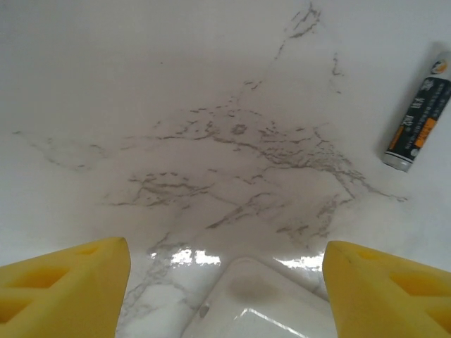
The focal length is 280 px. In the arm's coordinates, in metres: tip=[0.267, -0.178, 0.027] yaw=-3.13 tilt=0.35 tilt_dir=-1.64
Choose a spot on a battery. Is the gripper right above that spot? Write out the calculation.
Battery: at (428, 105)
Going straight down, the gripper lands at: (226, 233)
Gap right in the image ≈ 0.069 m
Gap up in the image ≈ 0.052 m
Image right, in the arm's axes = (cos(yaw), sin(yaw)) = (cos(-3.13), sin(-3.13)) = (-1.000, -0.012)
Image up, in the arm's axes = (-sin(yaw), cos(yaw)) = (0.012, -1.000)
Move = gap right × image right + gap up × image up = 0.069 × (-1.000, -0.012) + 0.052 × (0.012, -1.000) = (-0.068, -0.053) m
New position = tip + move = (0.267, -0.178) + (-0.068, -0.053) = (0.199, -0.231) m
Distance to move = √((-0.068)² + (-0.053)²) = 0.086 m
Lined up (within 0.02 m)? 0.086 ≥ 0.02, so no
